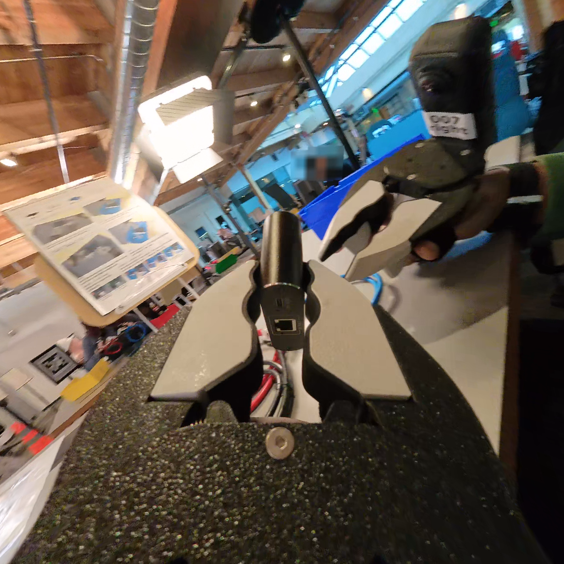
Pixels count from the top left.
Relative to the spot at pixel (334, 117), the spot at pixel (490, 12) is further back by 2.60 m.
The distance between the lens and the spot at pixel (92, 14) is 2.06 m.
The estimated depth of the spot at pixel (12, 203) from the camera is 3.38 m.
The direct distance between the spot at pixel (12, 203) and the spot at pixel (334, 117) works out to 4.58 m.
